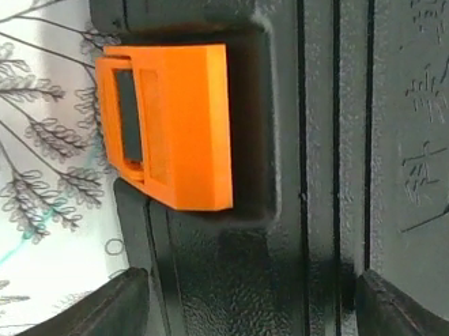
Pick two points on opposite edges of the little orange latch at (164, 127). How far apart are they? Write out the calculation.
True size ≈ 3.4 cm
Endpoints: (160, 47), (168, 204)
Apparent size = √((168 − 160)² + (204 − 47)²) = 157 px
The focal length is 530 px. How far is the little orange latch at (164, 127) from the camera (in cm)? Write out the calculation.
Depth = focal length × true size / apparent size = 530 × 3.4 / 157 = 11.5 cm
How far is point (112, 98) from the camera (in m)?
0.133
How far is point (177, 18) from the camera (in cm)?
11.0
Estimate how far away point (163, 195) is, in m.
0.121
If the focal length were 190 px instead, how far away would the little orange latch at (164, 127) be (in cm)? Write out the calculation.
Depth = focal length × true size / apparent size = 190 × 3.4 / 157 = 4.1 cm
